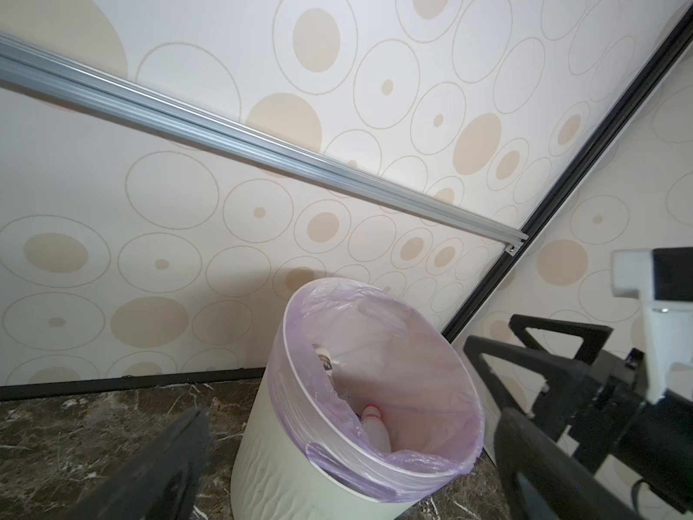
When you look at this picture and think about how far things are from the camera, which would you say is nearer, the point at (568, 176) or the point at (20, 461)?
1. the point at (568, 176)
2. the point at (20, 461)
2

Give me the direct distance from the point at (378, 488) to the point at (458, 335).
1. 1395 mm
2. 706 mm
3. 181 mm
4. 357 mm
2

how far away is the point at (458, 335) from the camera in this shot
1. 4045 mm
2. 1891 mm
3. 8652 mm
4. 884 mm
4

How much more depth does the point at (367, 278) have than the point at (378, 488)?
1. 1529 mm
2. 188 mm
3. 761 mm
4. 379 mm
4

